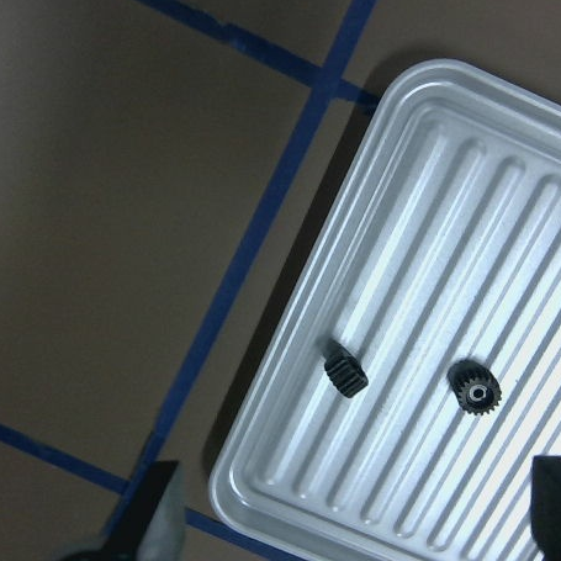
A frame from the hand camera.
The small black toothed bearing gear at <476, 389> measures 20mm across.
